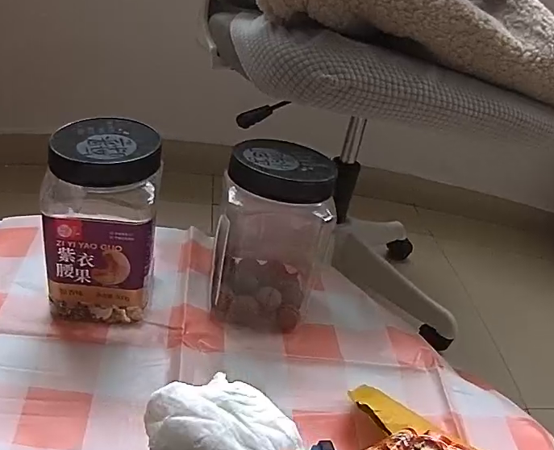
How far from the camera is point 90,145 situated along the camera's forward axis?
0.370 m

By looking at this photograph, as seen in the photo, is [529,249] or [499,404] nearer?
[499,404]

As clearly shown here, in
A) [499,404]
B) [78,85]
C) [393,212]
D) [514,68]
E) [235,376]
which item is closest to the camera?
[235,376]

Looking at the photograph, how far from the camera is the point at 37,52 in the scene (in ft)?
3.619

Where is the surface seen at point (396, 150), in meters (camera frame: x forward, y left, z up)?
(1.381, -0.336, 0.220)

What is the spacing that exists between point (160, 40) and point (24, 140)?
1.472 feet

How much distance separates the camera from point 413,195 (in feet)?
4.726

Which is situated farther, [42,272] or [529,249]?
[529,249]

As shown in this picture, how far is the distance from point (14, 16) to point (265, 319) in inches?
41.80

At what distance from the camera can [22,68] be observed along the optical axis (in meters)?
1.115

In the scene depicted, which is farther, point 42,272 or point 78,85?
point 78,85

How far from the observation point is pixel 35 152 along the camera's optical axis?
1.237 metres

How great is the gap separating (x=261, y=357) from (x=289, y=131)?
0.976 m

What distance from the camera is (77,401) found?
0.350 meters

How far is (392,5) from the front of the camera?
1.580 ft

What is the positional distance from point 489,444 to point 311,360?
0.607 ft

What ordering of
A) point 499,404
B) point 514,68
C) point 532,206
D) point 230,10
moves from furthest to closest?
point 532,206 → point 230,10 → point 514,68 → point 499,404

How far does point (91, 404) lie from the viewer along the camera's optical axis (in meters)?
0.349

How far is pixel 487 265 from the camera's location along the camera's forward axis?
4.083ft

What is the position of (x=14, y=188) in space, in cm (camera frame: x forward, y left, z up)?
(114.1, 65.5, 12.1)

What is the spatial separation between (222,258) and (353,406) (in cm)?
17.2

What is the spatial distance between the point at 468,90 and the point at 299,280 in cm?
30.1

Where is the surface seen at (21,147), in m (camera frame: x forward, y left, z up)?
(1.220, 0.680, 0.239)
